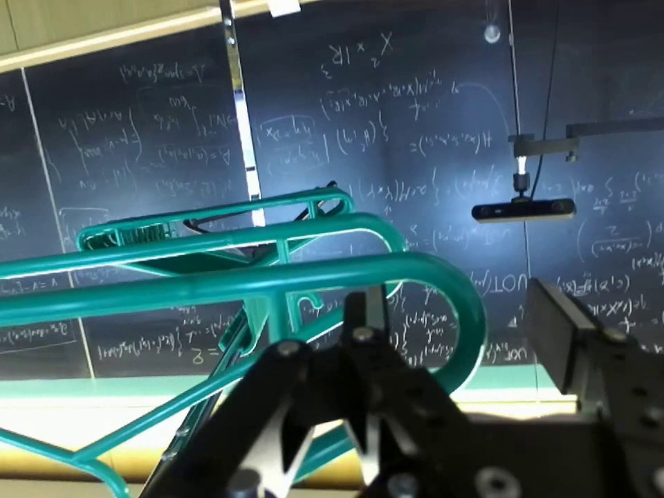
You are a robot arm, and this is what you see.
Input: quick q: the spot at pixel (58, 193) under 1 m from the cam? Answer yes or no.
Output: No.
Input: Could you estimate how far the spot at pixel (21, 198) is from the camera (metres)? No need to be exact. Tell me briefly.
Output: It's about 2.4 m away.
Input: How far is the spot at pixel (124, 77) from where the picture was taken (metres)? No need to be exact. Tell me briefly.
Output: I'd say 2.1 m.
